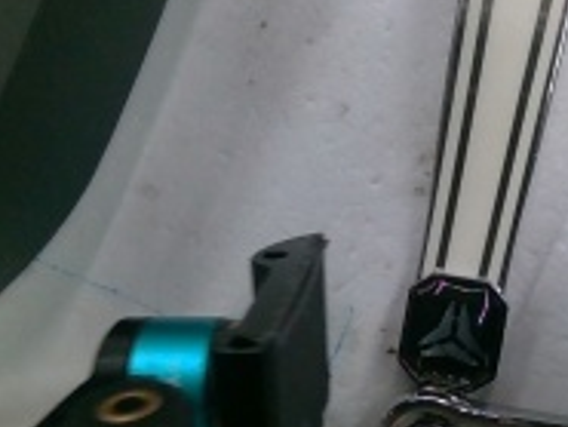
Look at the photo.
closest to cam between the spot at (219, 19) and the spot at (498, 148)? Reply in plain English.
The spot at (498, 148) is closest.
what depth is the spot at (151, 96) at
Roughly is fine. Reply in plain English.
Estimated at 125mm.
distance from camera to the spot at (400, 136)? Roughly is fine. Reply in plain English.
114mm, roughly.
How far is the spot at (498, 148) located from the spot at (219, 127)? Roughly is fine. Reply in plain English.
The distance is about 49mm.
What is the distance between the camera and the spot at (161, 139)? Roughly is fine. Reply in plain English.
124mm.
depth of the spot at (210, 29)
Roughly is fine. Reply in plain English.
The spot at (210, 29) sits about 124mm away.
Guess how far the spot at (219, 127) is from the lens. Roughly is fine. Reply in plain English.
Around 122mm.
